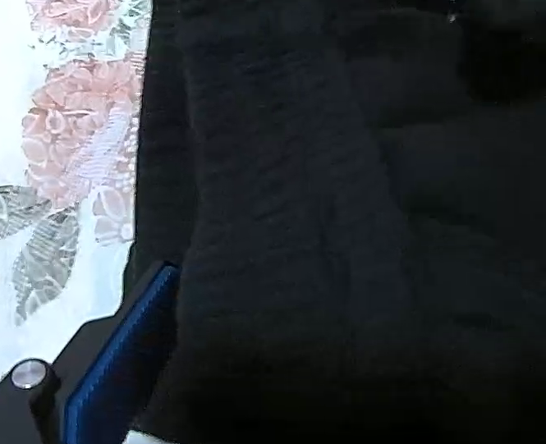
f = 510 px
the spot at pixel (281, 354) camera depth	9.7 cm
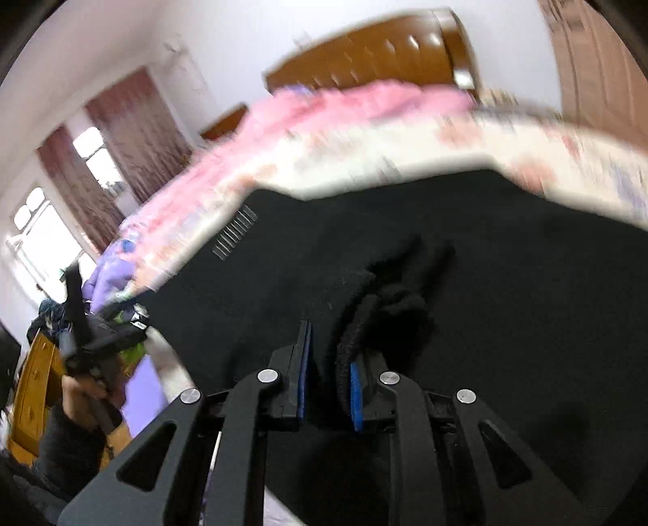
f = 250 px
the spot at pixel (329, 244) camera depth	18.4 cm
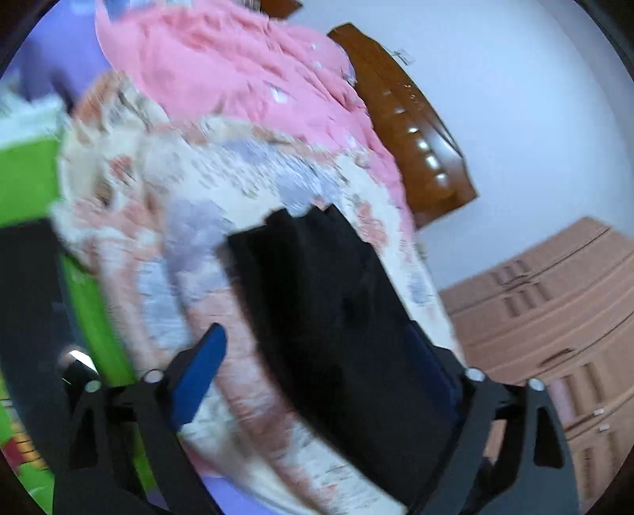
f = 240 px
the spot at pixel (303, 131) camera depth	44.9 cm
